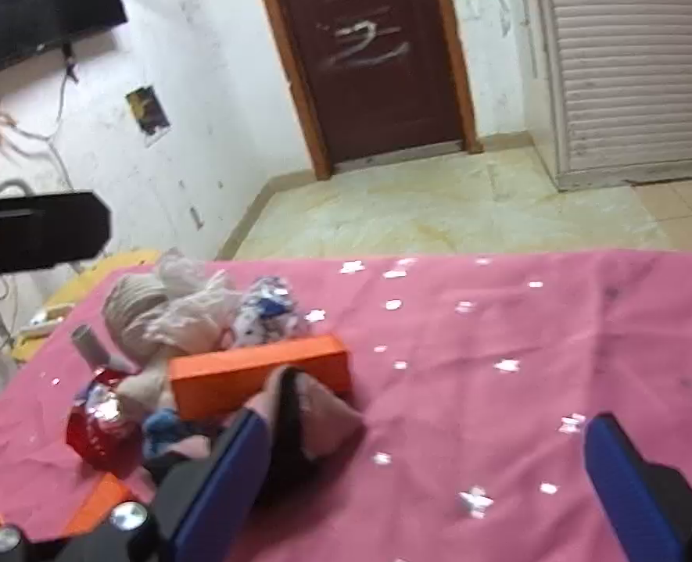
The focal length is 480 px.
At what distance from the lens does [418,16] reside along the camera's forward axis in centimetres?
210.6

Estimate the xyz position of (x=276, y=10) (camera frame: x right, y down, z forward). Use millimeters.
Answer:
(-397, -1350, 2139)

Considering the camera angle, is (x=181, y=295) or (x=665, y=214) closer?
(x=181, y=295)

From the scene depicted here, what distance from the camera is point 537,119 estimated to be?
1.936 m

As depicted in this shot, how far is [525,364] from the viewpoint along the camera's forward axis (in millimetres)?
223

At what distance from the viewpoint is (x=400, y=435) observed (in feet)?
0.700

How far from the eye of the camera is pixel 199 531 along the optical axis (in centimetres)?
7.4

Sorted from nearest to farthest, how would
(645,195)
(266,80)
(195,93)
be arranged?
(645,195)
(195,93)
(266,80)

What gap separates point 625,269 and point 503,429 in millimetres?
133

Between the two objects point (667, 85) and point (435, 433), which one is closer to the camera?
point (435, 433)

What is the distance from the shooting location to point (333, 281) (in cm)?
33.6

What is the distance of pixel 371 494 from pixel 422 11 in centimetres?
238.8

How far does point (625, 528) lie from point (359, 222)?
80.59 inches

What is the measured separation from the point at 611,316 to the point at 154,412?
250mm

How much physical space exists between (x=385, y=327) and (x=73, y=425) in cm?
20.2

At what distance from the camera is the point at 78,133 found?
4.318 ft

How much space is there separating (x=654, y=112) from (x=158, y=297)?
1.956 m

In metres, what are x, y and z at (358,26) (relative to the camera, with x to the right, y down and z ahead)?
(0.021, -1.277, 2.193)

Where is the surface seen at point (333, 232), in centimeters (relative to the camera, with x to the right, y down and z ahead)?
(-5.6, -21.0, 208.8)

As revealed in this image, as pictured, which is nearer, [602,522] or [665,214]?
[602,522]

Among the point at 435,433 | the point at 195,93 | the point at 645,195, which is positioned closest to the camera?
the point at 435,433

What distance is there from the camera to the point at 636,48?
1423mm

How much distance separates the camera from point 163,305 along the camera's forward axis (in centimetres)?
27.8
